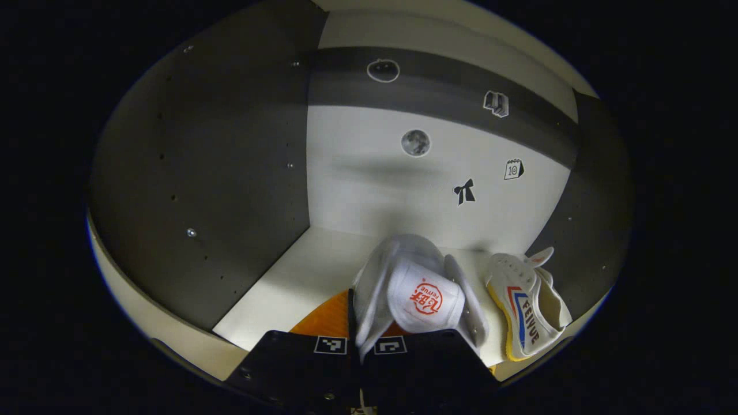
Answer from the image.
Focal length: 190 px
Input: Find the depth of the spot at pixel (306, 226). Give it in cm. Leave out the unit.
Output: 31.3
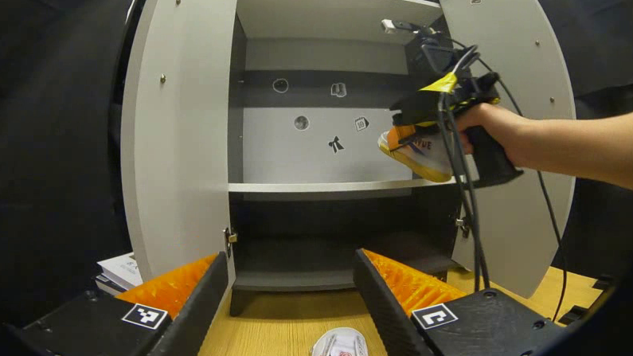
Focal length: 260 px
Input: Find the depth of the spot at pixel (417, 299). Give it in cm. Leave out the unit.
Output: 9.7
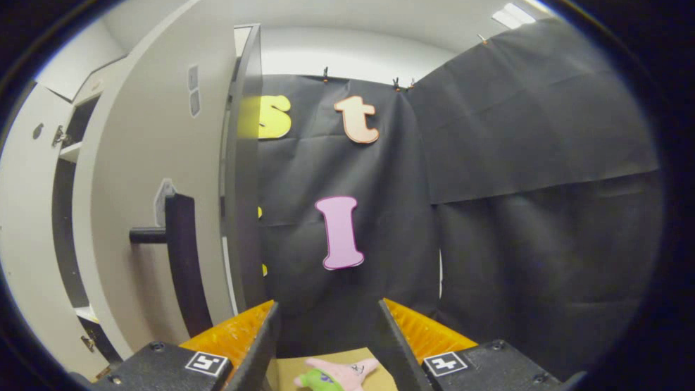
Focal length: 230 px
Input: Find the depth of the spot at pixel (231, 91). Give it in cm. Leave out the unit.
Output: 31.4
